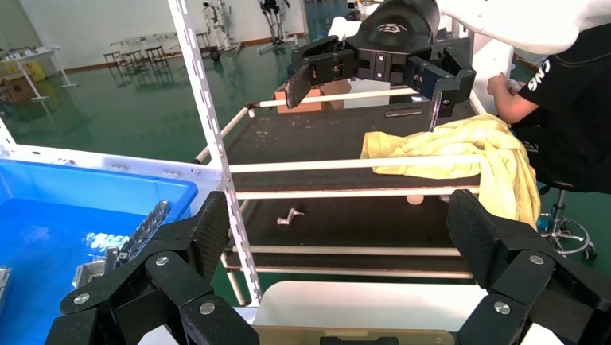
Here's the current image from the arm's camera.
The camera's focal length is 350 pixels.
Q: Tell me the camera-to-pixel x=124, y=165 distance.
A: 711 millimeters
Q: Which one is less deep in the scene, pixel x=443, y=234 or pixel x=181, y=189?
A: pixel x=181, y=189
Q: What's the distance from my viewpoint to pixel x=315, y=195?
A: 1131 millimeters
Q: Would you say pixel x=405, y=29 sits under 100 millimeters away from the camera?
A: no
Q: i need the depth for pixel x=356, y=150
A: 1338 millimeters
